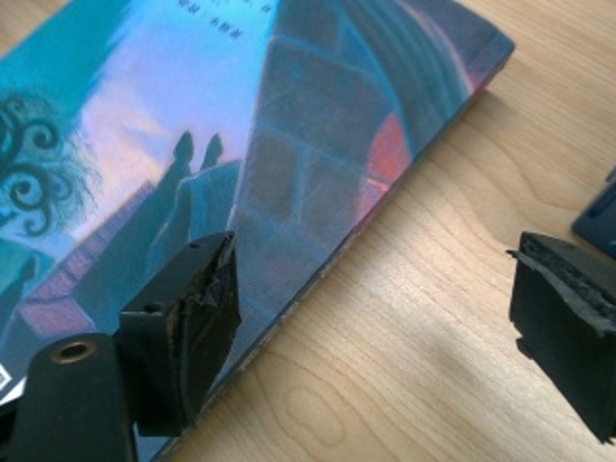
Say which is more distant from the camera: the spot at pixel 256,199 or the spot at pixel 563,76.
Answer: The spot at pixel 563,76.
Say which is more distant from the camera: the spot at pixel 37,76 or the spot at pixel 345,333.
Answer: The spot at pixel 37,76.
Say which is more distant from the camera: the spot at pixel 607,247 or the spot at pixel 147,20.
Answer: The spot at pixel 147,20.
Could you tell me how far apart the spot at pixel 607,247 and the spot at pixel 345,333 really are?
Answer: 102 mm.
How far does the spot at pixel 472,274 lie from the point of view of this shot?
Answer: 156 mm.
